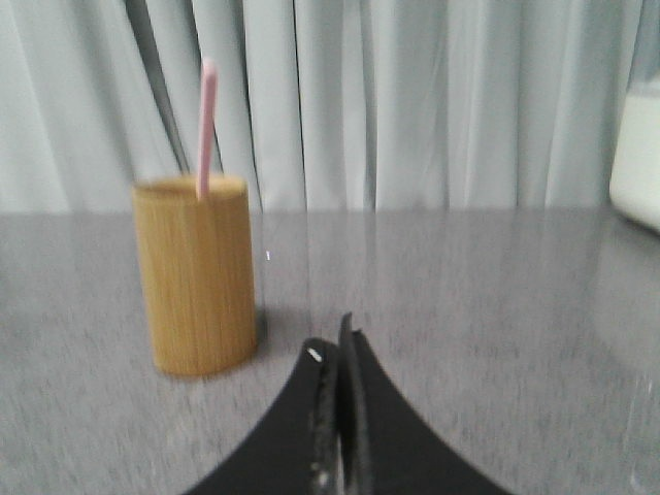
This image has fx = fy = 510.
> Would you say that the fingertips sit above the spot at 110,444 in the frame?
Yep.
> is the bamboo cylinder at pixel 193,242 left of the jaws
Yep.
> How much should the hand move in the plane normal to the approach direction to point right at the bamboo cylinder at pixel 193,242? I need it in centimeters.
Left: 9.3cm; down: 5.2cm.
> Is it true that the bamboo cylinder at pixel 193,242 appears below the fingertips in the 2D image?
Nope.
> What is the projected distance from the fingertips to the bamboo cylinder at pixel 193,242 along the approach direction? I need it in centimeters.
21.7cm.
